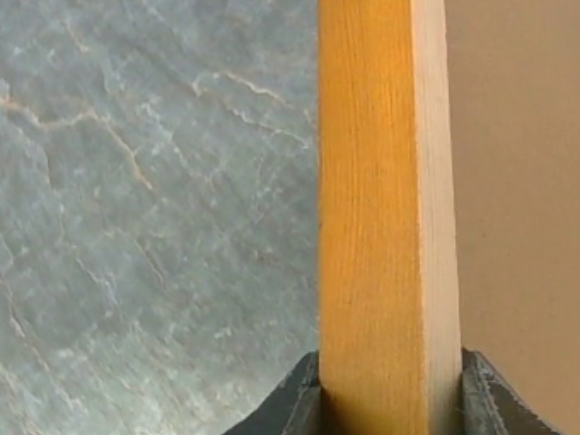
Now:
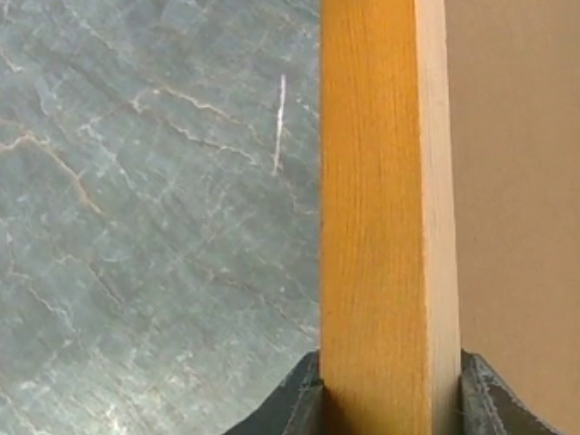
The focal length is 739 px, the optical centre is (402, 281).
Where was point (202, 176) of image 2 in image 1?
[254, 158]
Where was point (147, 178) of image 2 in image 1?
[200, 157]
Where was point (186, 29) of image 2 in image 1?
[250, 18]
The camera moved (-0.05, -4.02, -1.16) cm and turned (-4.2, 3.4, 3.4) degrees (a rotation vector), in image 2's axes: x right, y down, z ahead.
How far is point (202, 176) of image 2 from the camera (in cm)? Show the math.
Same point in image 1: (254, 158)
Lens distortion: small
With the camera's turn undone = (254, 158) rotated by (4.2, -3.4, -3.4) degrees = (196, 110)
Shift in y = 110 - 176 = -66 px
Pixels from centre = 110 - 281 = -171 px
Depth = (focal length × move down - pixels from centre × move ahead) / shift = (739 × (-4.02) - (-171) × (-1.16)) / (-66) = (-2970.78 - 198.36) / (-66) = -3169.14 / (-66) = 48.0 cm
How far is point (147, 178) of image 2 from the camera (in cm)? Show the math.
Same point in image 1: (200, 157)
Lens distortion: small
With the camera's turn undone = (200, 157) rotated by (4.2, -3.4, -3.4) degrees = (140, 112)
Shift in y = 112 - 178 = -66 px
Pixels from centre = 112 - 281 = -169 px
Depth = (focal length × move down - pixels from centre × move ahead) / shift = (739 × (-4.02) - (-169) × (-1.16)) / (-66) = (-2970.78 - 196.04) / (-66) = -3166.82 / (-66) = 48.0 cm
